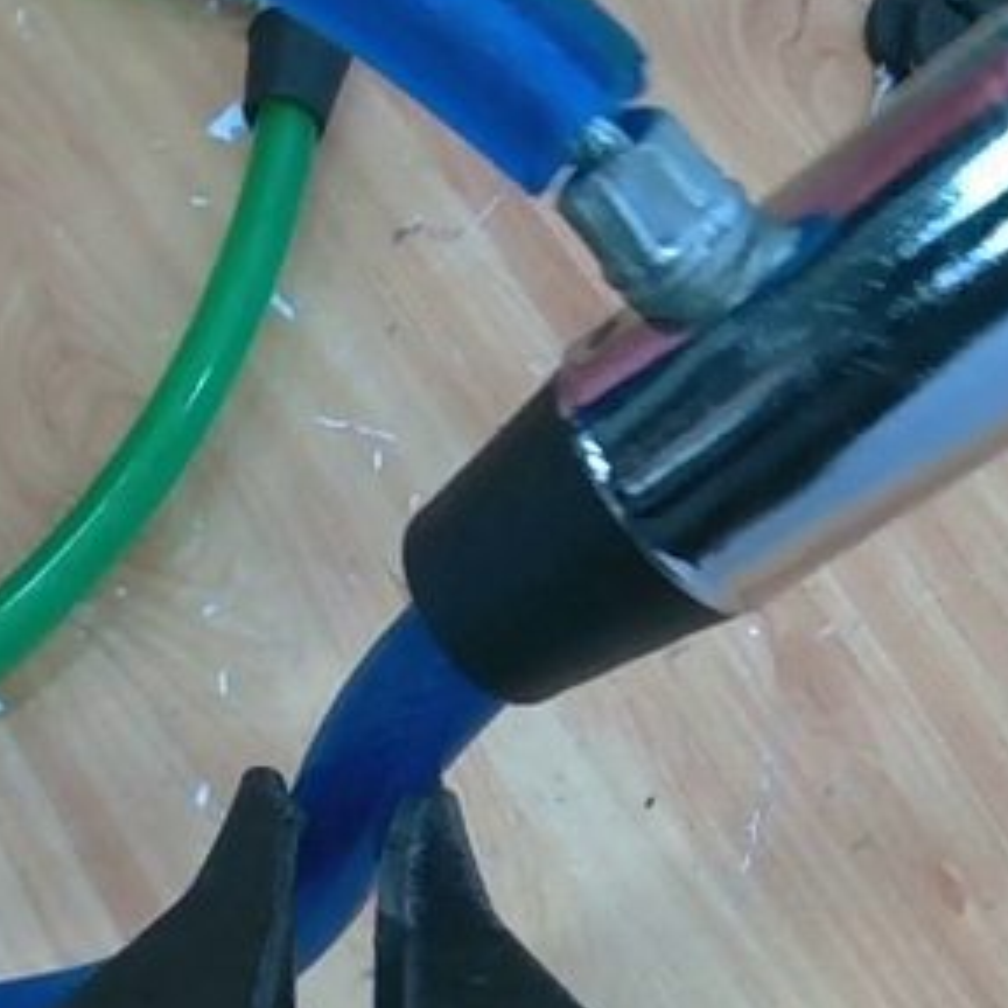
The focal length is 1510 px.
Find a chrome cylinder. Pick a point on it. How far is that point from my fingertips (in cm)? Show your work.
Where the fingertips would meet: pixel (363, 820), depth ≈ 14.9 cm
Chrome cylinder: pixel (999, 271), depth ≈ 8.8 cm
Ahead = object depth − fingertip depth = 8.8 − 14.9 = -6.1 cm
Right of the fingertips ≈ 4.0 cm
Down from the fingertips ≈ -4.0 cm
Straight-line distance = √(ahead² + right² + down²) = √((-6.1)² + 4.0² + (-4.0)²) = 8.3 cm
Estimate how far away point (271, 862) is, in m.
0.117
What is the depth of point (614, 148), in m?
0.095
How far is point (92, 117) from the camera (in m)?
0.304
